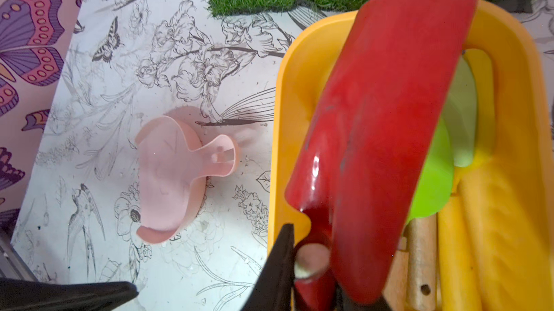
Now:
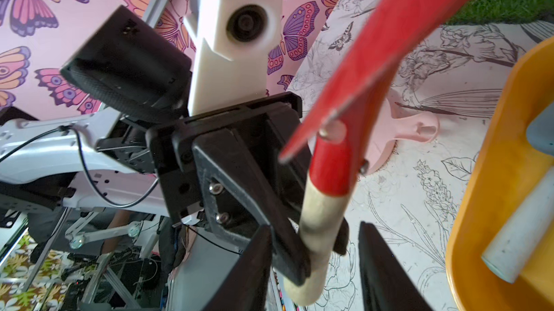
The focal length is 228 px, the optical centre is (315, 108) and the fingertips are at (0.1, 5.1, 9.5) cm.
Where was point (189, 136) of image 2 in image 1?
out of view
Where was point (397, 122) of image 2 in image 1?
[196, 154]
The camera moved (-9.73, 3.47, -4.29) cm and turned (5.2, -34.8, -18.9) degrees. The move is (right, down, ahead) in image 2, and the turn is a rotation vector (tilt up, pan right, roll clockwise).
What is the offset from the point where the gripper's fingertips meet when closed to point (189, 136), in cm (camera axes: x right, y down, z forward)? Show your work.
Same point in image 1: out of view, so can't triangulate
Depth ≈ 10.9 cm
Right of the camera = (x − centre x) × depth / focal length = (189 − 315) × 10.9 / 228 = -6.0 cm
Down from the camera = (y − centre y) × depth / focal length = (136 − 108) × 10.9 / 228 = 1.3 cm
From the fingertips = (right, down, depth) − fingertips = (-6.0, 1.3, 10.9) − (0.1, 5.1, 9.5) = (-6.1, -3.8, 1.4) cm
Between the fingers? no
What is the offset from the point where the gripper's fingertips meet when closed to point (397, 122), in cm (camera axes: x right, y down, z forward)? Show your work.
Same point in image 1: (196, 154)
Lens distortion: small
Corrected for the turn = (196, 154) rotated by (-5.2, 34.8, 18.9) degrees = (330, 154)
Disparity in x = 330 − 397 = -67 px
Pixels from centre = 330 − 315 = 15 px
Depth = (focal length × move right − pixels from centre × move ahead) / disparity = (228 × (-9.73) − 15 × (-4.29)) / (-67) = (-2218.44 − (-64.35)) / (-67) = -2154.09 / (-67) = 32.2 cm
Right of the camera = (x − centre x) × depth / focal length = (397 − 315) × 32.2 / 228 = 11.6 cm
Down from the camera = (y − centre y) × depth / focal length = (122 − 108) × 32.2 / 228 = 2.0 cm
From the fingertips = (right, down, depth) − fingertips = (11.6, 2.0, 32.2) − (0.1, 5.1, 9.5) = (11.5, -3.1, 22.7) cm
Between the fingers? no
